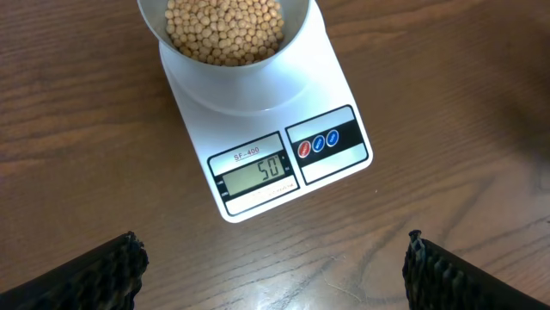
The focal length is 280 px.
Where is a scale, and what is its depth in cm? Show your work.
Location: (339, 82)
Endpoints: (181, 114), (334, 54)
Apparent size = sqrt((334 - 181)^2 + (114 - 54)^2) = 164 px
Real size: about 15.0 cm
Distance from the camera = focal length * real size / apparent size = 280 * 15.0 / 164 = 25.6 cm
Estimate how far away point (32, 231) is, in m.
0.23
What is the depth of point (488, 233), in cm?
29.2
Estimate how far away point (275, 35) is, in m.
0.23
